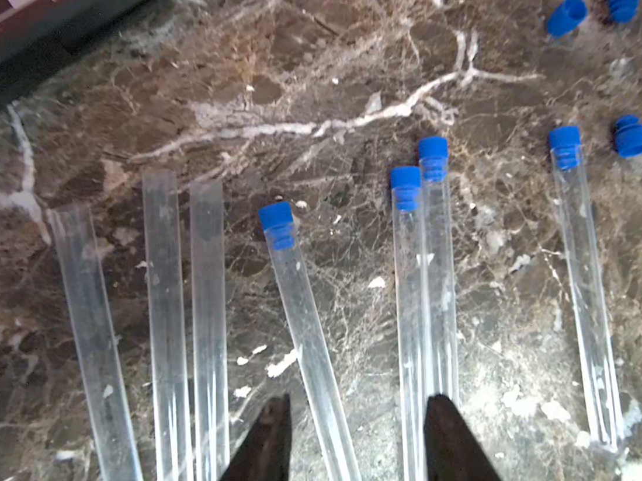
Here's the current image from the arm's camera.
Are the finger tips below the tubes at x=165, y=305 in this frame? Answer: yes
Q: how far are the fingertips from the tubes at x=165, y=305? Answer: around 0.128 metres
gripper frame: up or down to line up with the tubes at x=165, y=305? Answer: down
